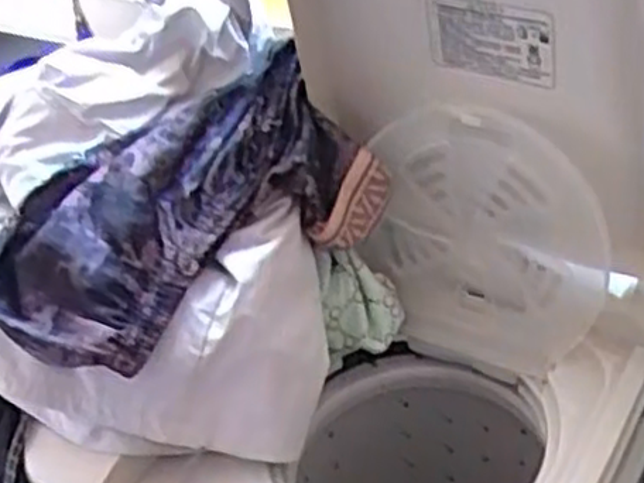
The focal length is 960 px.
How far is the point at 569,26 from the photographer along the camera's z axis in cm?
63.9

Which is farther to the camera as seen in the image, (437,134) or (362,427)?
(362,427)

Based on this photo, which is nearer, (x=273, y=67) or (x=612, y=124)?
(x=612, y=124)

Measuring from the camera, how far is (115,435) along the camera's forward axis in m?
0.695

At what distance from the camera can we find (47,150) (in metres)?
0.726

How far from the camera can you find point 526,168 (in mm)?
696

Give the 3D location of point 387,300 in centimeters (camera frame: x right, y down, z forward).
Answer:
(5.4, 4.8, 78.5)

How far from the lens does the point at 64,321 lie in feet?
2.144

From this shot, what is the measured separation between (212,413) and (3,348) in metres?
0.151

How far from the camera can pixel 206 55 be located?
754 mm

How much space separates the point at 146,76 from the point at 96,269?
0.180 metres

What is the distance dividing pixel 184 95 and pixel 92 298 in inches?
7.52

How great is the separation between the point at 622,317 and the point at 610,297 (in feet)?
0.060

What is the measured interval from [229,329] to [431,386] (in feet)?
0.812

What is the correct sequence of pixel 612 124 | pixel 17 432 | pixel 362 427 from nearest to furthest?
pixel 612 124 < pixel 17 432 < pixel 362 427

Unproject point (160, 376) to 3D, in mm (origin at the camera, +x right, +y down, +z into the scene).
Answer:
(-113, 94, 673)

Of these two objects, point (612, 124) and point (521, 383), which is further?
point (521, 383)

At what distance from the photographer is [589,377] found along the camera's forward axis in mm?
729

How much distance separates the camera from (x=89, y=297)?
65.0 cm

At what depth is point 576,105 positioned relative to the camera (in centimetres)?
67.5

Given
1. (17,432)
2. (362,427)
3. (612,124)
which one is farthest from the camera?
(362,427)

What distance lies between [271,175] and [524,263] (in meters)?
0.211

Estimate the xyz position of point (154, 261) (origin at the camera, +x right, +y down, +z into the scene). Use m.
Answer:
(-0.117, 0.015, 0.679)
